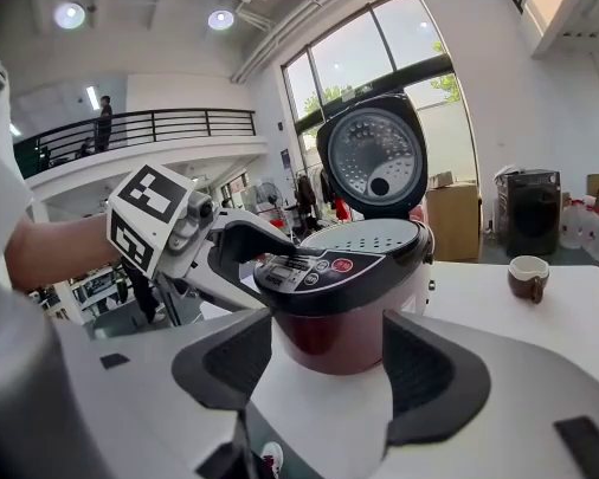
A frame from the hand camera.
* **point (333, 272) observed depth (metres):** 0.19
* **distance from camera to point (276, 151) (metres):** 4.40
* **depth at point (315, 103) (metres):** 3.41
